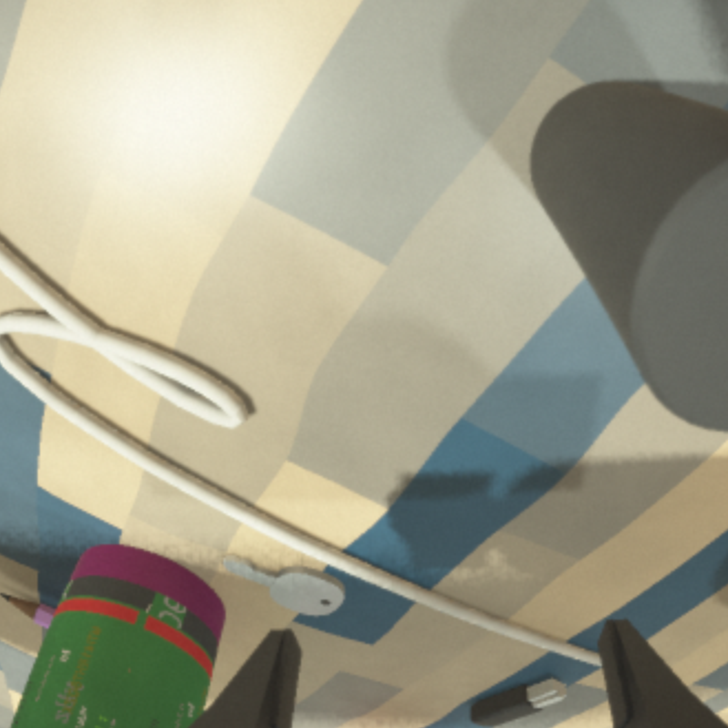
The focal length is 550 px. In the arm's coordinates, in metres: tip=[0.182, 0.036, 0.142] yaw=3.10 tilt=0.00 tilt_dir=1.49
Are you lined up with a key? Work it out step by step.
Key: pixel (293, 585)
Spot straight below the gripper: (445, 498)
Error right in the picture ≈ -0.054 m
Error up in the picture ≈ -0.039 m
Picture right, in the arm's axes = (cos(yaw), sin(yaw)) = (cos(3.10), sin(3.10)) = (-0.999, 0.042)
Picture up, in the arm's axes = (-sin(yaw), cos(yaw)) = (-0.042, -0.999)
Move = error right · picture right + error up · picture up = -0.054 · (-0.999, 0.042) + (-0.039) · (-0.042, -0.999) = (0.056, 0.037) m
Target = tip + move = (0.182, 0.036) + (0.056, 0.037) = (0.238, 0.073) m
Distance to move = √(0.056² + 0.037²) = 0.067 m
Lined up (within 0.02 m)? 0.067 ≥ 0.02, so no
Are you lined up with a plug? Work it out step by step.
Plug: pixel (516, 702)
Spot straight below the gripper: (445, 498)
Error right in the picture ≈ 0.030 m
Error up in the picture ≈ -0.135 m
Picture right, in the arm's axes = (cos(yaw), sin(yaw)) = (cos(3.10), sin(3.10)) = (-0.999, 0.042)
Picture up, in the arm's axes = (-sin(yaw), cos(yaw)) = (-0.042, -0.999)
Move = error right · picture right + error up · picture up = 0.030 · (-0.999, 0.042) + (-0.135) · (-0.042, -0.999) = (-0.024, 0.136) m
Target = tip + move = (0.182, 0.036) + (-0.024, 0.136) = (0.158, 0.172) m
Distance to move = √((-0.024)² + 0.136²) = 0.138 m
Lined up (within 0.02 m)? 0.138 ≥ 0.02, so no
